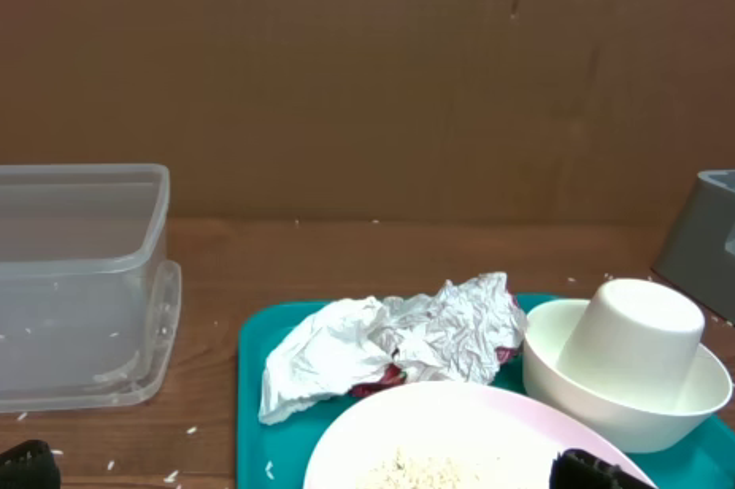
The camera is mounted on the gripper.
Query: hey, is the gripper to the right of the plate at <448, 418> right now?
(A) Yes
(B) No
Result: B
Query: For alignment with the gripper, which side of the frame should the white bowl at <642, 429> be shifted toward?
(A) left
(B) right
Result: A
